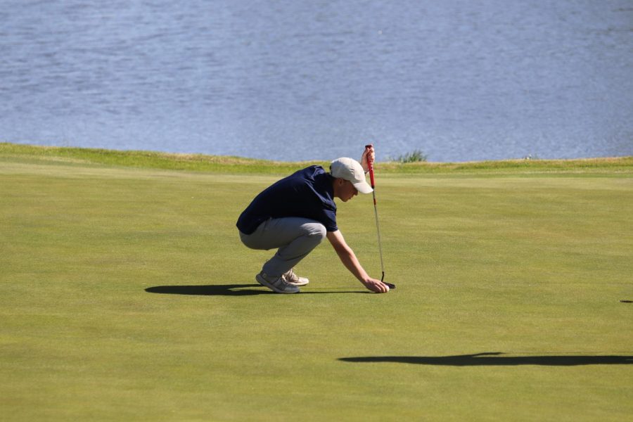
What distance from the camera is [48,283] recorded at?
54.3 ft

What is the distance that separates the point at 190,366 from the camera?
11.6 meters

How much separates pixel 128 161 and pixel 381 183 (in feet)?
44.7

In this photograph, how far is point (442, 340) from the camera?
43.1 feet

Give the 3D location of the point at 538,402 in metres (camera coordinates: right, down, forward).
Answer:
(1.07, 0.92, 10.43)

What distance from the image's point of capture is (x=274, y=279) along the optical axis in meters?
16.5

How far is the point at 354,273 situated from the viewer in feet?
52.8

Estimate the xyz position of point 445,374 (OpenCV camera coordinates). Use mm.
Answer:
(683, 866, 11469)

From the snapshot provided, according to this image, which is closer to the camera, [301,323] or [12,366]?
[12,366]

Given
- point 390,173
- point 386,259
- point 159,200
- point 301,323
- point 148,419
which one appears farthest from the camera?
point 390,173

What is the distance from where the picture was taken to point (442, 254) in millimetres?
19844

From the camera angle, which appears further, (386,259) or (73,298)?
(386,259)

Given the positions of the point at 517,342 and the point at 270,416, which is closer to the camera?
the point at 270,416

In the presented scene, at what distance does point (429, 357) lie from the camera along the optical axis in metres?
12.2

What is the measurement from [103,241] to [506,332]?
761 centimetres

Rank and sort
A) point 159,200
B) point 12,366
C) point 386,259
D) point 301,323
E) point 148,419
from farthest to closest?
point 159,200 > point 386,259 > point 301,323 > point 12,366 > point 148,419

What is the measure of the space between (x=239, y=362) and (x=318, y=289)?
492 centimetres

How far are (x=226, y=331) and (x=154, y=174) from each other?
2279 cm

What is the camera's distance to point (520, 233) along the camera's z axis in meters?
22.5

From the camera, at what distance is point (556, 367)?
11891 millimetres

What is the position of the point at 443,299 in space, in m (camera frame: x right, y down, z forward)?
(0.92, 0.64, 15.74)

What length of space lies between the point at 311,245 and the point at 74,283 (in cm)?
185

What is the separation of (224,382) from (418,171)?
33.8m
